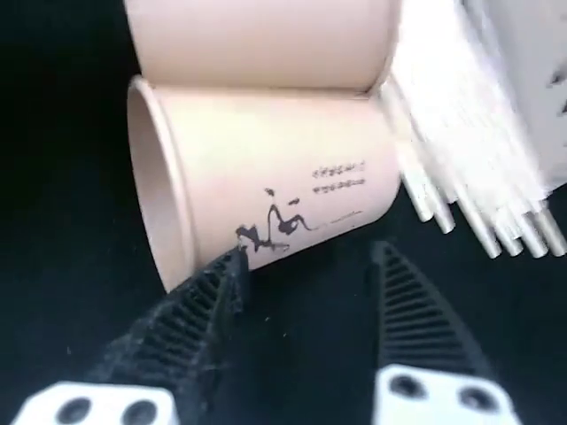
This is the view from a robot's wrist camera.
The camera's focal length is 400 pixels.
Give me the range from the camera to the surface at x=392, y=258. 12.0 cm
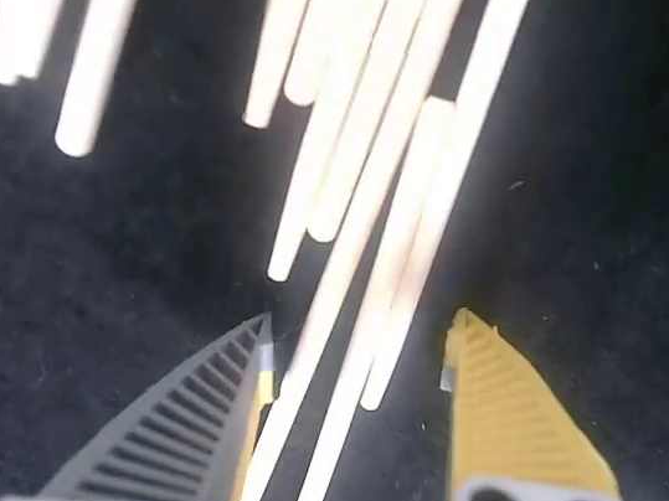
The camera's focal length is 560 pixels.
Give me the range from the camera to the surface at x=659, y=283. 12.2 cm
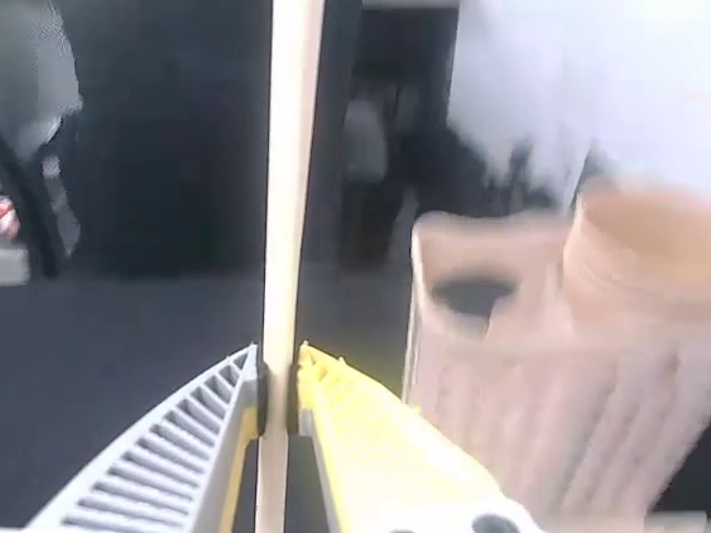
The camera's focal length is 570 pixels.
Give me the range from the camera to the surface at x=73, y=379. 41.1 cm
